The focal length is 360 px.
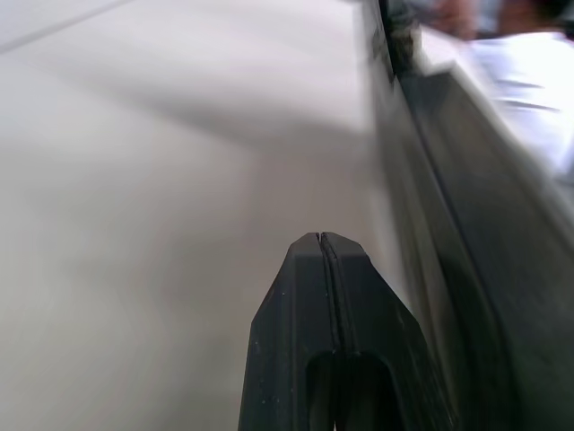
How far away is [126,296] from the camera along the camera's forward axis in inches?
4.49

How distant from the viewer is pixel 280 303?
0.068 meters

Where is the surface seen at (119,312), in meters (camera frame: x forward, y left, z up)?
(0.110, 0.052, -0.030)

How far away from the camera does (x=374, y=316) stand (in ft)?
0.200

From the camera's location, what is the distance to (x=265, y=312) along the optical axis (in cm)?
7.0

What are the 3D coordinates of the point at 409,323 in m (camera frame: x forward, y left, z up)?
(0.062, -0.021, -0.019)

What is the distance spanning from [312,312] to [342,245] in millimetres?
21

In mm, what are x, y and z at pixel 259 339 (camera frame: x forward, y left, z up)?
(64, 5, -22)

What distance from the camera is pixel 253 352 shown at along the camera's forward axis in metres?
0.063

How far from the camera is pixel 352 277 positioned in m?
0.068

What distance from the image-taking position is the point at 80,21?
0.780ft

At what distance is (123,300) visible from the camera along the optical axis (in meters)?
0.113

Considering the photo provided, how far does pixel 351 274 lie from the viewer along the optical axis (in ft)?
0.225
